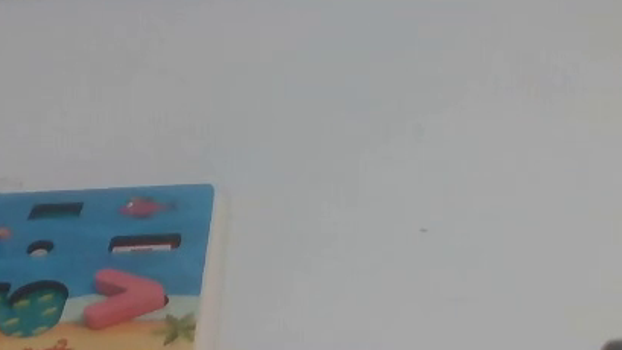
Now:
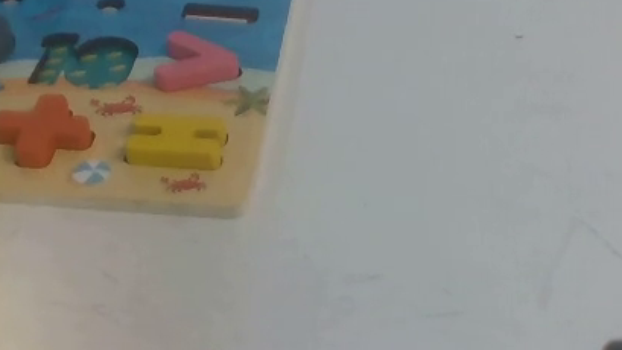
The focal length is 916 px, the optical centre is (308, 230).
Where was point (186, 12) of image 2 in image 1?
[113, 245]
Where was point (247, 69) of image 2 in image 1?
[172, 296]
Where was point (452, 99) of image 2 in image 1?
[368, 301]
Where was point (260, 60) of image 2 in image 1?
[185, 285]
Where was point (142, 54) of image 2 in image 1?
[72, 294]
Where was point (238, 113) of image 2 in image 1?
[166, 342]
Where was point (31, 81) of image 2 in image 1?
out of view
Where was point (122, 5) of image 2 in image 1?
[51, 247]
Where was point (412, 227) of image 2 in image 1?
out of view
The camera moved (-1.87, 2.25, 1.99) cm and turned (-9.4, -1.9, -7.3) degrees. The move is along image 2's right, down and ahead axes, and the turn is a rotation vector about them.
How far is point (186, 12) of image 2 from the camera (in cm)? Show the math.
Match in image 1: (113, 245)
Lens distortion: small
With the camera's turn undone = (113, 245) rotated by (9.4, 1.9, 7.3) degrees = (152, 71)
Disparity in y = 71 - 12 = 59 px
Pixels from centre = 71 - 230 = -159 px
Depth = (focal length * move down - pixels from centre * move ahead) / disparity = (916 * 2.25 - (-159) * 1.99) / 59 = (2061 - (-316.41)) / 59 = 2377.41 / 59 = 40.3 cm
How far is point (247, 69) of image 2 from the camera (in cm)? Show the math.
Match in image 1: (172, 296)
Lens distortion: small
With the camera's turn undone = (172, 296) rotated by (9.4, 1.9, 7.3) degrees = (205, 130)
Disparity in y = 130 - 69 = 61 px
Pixels from centre = 130 - 230 = -100 px
Depth = (focal length * move down - pixels from centre * move ahead) / disparity = (916 * 2.25 - (-100) * 1.99) / 61 = (2061 - (-199)) / 61 = 2260 / 61 = 37.0 cm
